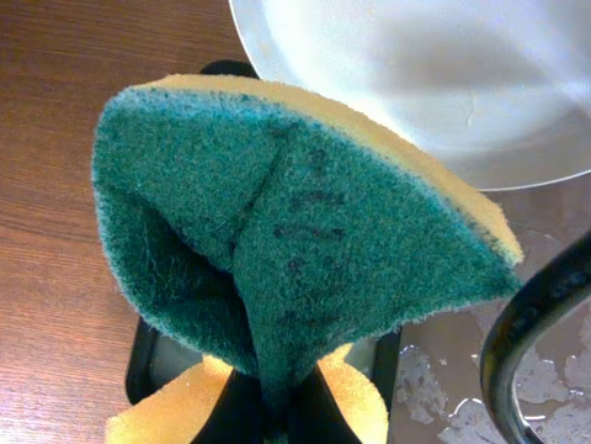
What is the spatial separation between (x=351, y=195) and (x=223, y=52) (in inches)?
13.45

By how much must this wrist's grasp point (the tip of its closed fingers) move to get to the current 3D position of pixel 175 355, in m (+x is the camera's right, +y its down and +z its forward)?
(-0.089, 0.070, 0.210)

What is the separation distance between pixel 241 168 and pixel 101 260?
0.977ft

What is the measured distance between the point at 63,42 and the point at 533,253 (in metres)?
0.453

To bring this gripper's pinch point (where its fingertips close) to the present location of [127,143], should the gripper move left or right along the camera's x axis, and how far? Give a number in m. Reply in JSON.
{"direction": "left", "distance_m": 0.022}

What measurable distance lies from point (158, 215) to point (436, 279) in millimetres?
48

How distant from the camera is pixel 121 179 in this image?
0.065 meters

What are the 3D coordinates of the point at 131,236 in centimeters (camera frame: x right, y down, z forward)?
(-2.9, 0.2, 6.9)

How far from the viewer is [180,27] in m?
0.361

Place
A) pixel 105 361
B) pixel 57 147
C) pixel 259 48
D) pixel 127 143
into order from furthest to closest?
pixel 57 147, pixel 105 361, pixel 259 48, pixel 127 143

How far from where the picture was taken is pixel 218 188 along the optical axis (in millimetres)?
65

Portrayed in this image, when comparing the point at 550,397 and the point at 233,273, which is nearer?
the point at 233,273

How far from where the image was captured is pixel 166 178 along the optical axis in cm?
6.4

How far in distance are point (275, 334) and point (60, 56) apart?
38.1 cm

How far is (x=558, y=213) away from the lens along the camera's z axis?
0.356 meters

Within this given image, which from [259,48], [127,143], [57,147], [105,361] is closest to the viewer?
[127,143]

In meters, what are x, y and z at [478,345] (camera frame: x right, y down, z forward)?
(0.149, 0.101, 0.330)

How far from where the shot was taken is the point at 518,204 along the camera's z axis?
35.4 cm

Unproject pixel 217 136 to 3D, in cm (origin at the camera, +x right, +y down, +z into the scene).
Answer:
(-1.2, -1.3, 6.0)

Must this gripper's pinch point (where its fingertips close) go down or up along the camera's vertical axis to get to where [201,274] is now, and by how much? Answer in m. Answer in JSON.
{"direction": "up", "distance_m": 0.024}

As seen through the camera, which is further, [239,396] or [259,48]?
[259,48]

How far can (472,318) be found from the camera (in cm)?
33.3

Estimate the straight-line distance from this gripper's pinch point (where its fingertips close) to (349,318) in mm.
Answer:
32

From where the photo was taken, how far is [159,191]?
0.217ft

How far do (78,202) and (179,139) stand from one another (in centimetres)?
31.0

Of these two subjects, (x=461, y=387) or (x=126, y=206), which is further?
(x=461, y=387)

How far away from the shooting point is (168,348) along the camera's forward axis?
1.004 ft
